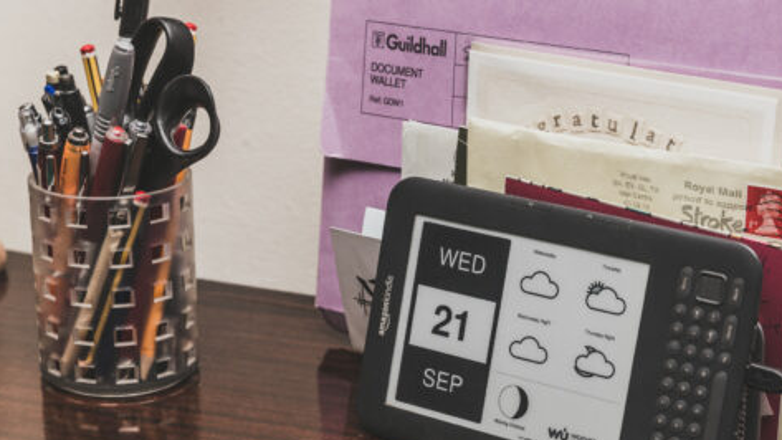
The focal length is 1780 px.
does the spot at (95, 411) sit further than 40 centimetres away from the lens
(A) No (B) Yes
B
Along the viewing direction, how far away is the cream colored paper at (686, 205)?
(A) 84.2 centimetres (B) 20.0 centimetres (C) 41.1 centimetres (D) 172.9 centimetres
A
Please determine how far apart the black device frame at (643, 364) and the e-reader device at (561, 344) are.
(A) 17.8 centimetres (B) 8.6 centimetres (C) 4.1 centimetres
C
